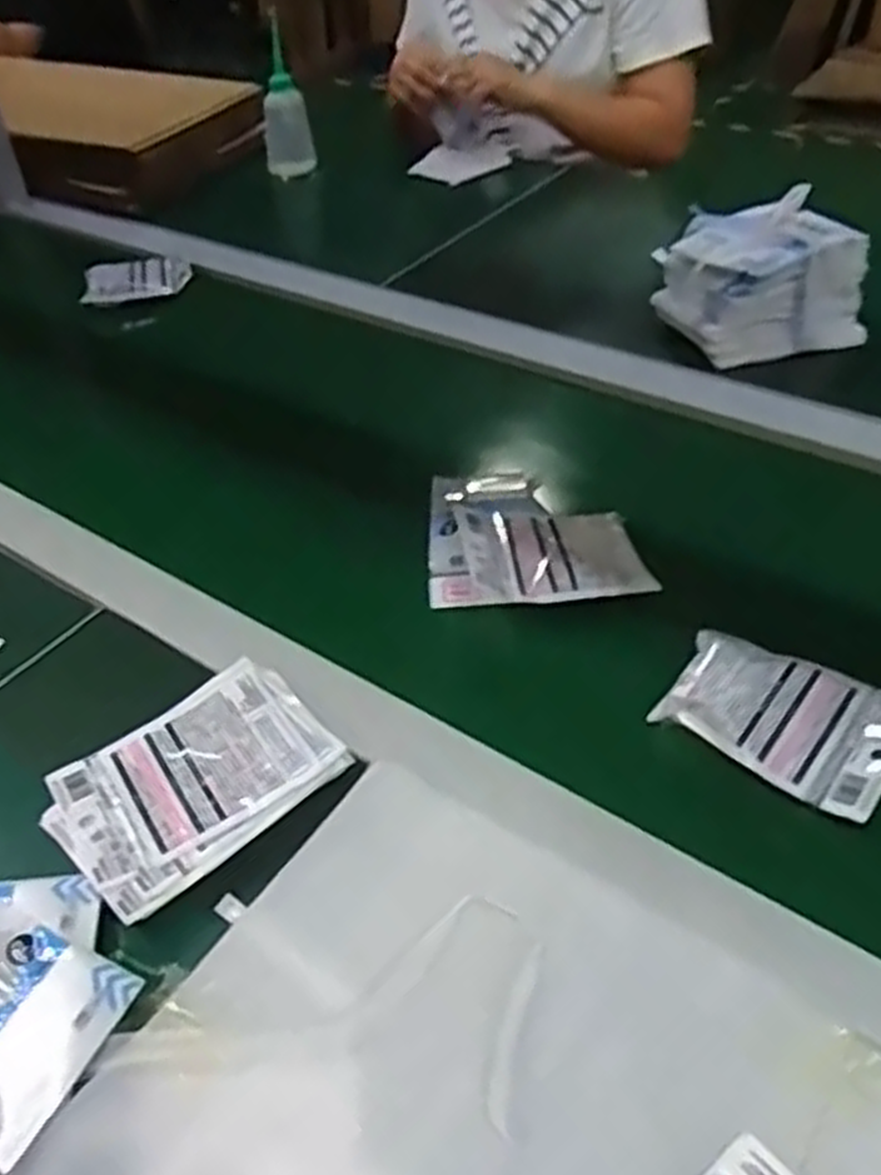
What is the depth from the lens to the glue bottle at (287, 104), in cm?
127.3
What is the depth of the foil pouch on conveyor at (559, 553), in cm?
70.8
